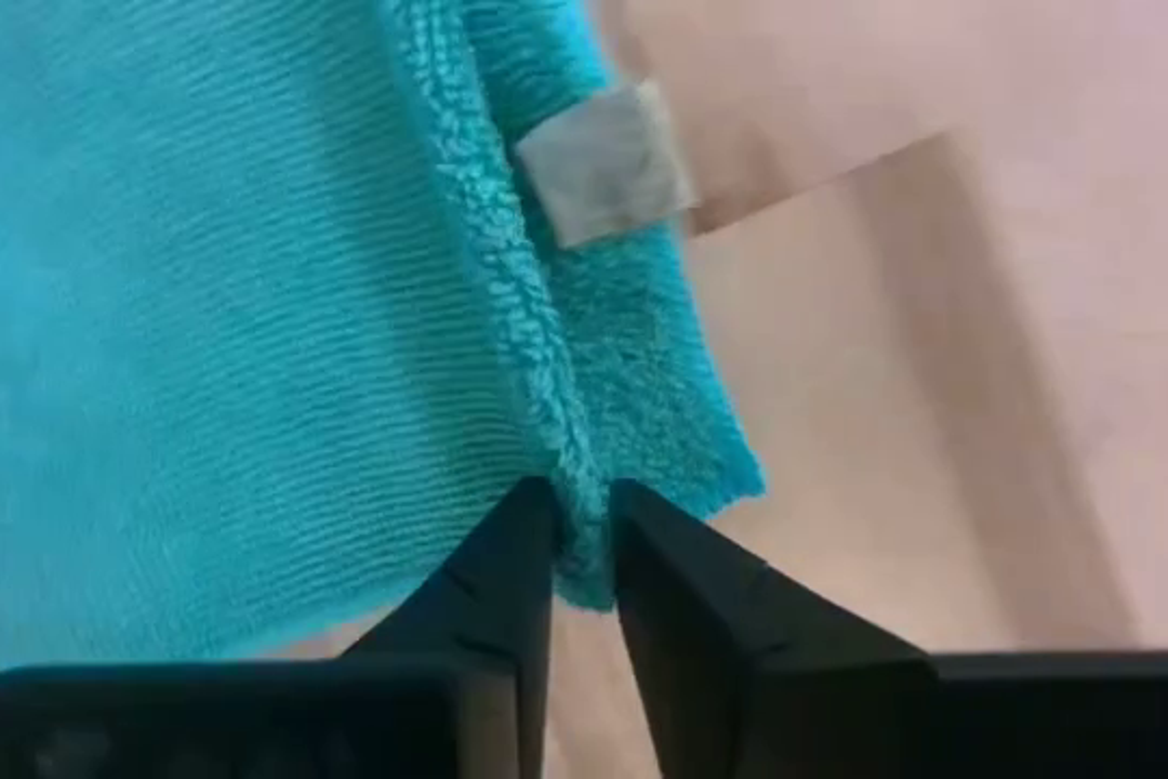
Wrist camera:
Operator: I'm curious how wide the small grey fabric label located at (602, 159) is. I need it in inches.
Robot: 0.9 in wide.
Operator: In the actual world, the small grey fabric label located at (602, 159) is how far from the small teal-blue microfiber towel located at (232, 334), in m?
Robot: I'd say 0.069 m.
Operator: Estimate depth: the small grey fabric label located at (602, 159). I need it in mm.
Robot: 106 mm.
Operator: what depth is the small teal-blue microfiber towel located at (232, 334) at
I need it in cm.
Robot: Looks like 12.2 cm.
